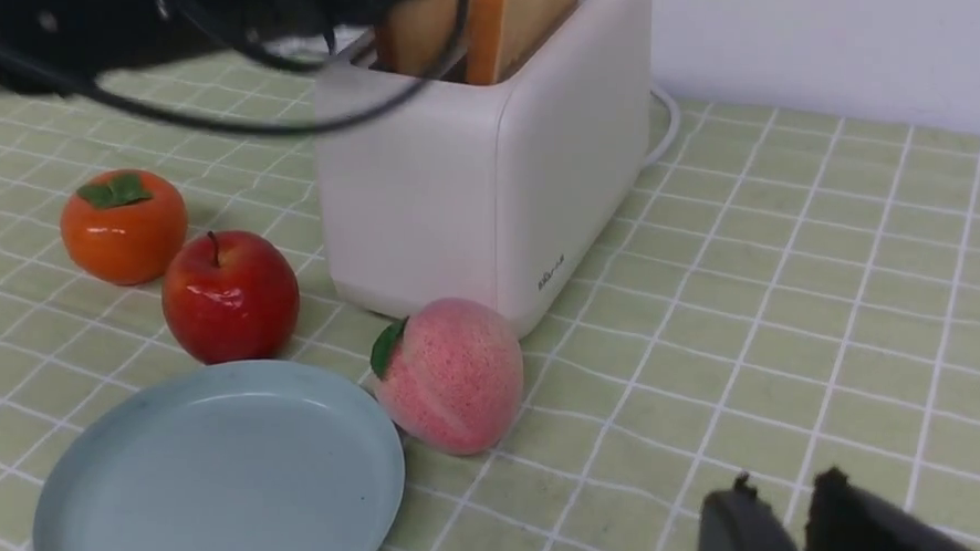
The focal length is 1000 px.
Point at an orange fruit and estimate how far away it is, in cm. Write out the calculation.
Position in the image: (125, 212)
Endpoints: (98, 277), (150, 173)
Span in pixels = √((150 - 98)² + (277 - 173)²) = 116 px
Physical span ≈ 8.2 cm
Distance = focal length · physical span / span in pixels = 1000 · 8.2 / 116 = 70.7 cm
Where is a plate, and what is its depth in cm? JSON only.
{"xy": [222, 492], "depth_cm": 52.1}
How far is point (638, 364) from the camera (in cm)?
56.9
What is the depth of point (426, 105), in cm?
49.0
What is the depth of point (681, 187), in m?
0.703
